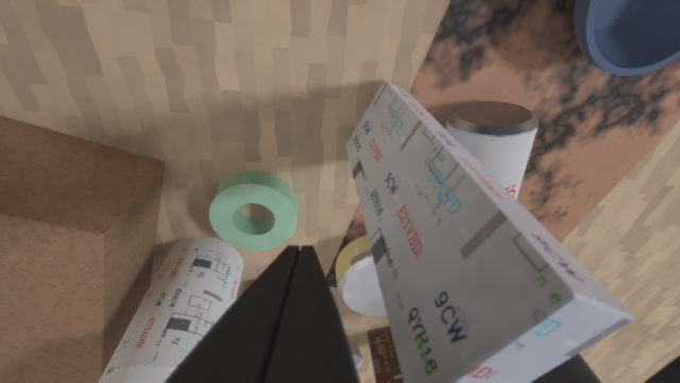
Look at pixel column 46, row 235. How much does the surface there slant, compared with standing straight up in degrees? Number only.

90

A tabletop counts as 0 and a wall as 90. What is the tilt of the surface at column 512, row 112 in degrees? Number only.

90

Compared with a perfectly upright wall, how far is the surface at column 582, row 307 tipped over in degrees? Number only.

89

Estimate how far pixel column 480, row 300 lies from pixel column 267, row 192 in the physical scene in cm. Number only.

17.1

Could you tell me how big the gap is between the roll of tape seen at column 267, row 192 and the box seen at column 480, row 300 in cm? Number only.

5.6

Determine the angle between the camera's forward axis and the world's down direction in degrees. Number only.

34

